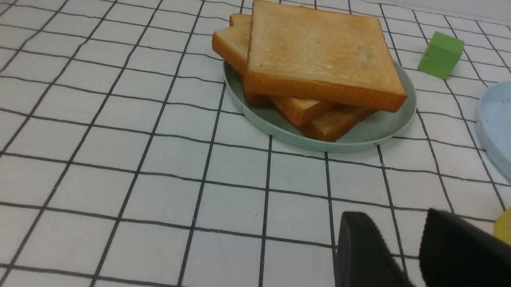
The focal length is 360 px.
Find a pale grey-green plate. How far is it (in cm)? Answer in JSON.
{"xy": [367, 141], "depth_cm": 30.1}
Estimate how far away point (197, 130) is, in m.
0.299
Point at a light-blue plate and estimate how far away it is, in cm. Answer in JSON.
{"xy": [497, 123], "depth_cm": 36.3}
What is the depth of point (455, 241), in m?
0.098
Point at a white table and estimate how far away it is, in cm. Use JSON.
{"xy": [171, 207], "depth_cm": 24.7}
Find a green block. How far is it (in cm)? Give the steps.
Pixel: (441, 55)
Opposite edges: (432, 76), (450, 36)
Apparent size = √((450 - 432)² + (76 - 36)²) = 44 px
Actual size ≈ 4.7 cm
Distance from the camera = focal length × actual size / apparent size = 360 × 4.7 / 44 = 38.5 cm
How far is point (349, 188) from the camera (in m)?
0.282
